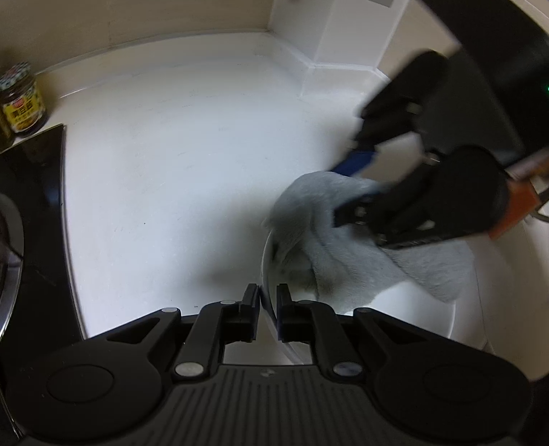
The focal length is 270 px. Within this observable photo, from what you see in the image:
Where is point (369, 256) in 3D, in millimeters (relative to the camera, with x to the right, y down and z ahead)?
(67, 24, 183)

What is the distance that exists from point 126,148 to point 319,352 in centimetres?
30.5

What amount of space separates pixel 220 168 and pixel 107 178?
12.8 cm

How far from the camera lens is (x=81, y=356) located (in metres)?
0.054

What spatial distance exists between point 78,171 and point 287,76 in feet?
1.150

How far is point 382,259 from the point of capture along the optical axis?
18.1 cm

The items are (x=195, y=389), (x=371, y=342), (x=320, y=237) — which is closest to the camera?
(x=195, y=389)

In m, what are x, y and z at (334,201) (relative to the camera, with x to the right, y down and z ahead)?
(0.041, -0.015, 0.185)

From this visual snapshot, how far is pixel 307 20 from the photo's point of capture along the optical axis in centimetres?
32.4

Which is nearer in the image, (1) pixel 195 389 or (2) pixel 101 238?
(1) pixel 195 389

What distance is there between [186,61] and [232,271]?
1.230 feet

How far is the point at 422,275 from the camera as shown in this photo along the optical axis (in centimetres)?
17.4

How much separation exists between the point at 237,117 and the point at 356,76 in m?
0.240

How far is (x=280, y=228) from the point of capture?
187 millimetres

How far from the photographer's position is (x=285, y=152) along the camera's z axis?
0.321 m

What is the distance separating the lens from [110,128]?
0.286m

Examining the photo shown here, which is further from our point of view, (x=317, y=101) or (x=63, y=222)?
(x=317, y=101)

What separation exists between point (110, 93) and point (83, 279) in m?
0.290

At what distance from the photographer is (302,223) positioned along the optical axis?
190 mm

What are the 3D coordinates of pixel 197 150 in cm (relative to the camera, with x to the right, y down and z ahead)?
(-8.9, -8.4, 29.4)

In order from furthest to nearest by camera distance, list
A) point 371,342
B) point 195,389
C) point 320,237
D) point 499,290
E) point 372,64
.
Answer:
point 372,64, point 499,290, point 320,237, point 371,342, point 195,389

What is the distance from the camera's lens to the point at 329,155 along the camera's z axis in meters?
0.336

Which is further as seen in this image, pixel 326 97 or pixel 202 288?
pixel 326 97
